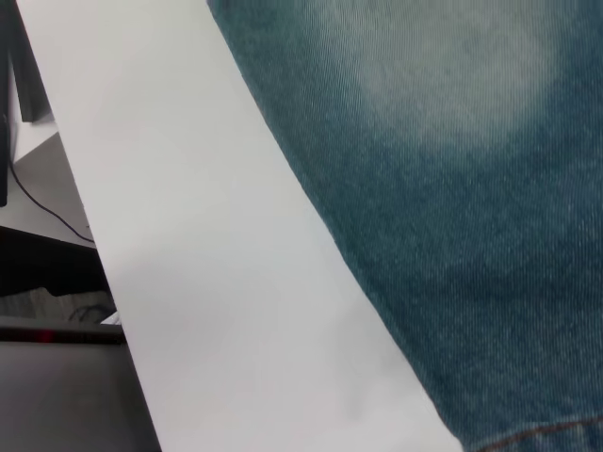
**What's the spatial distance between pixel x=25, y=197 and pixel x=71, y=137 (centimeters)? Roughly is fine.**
45 centimetres

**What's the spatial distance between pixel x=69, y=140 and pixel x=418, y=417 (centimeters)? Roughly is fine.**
25 centimetres

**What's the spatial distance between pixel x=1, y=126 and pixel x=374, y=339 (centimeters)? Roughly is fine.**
60 centimetres

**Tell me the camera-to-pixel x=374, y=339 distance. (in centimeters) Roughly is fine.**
24 centimetres

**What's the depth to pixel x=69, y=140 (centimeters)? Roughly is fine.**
34 centimetres

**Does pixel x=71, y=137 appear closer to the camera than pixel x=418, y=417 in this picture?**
no

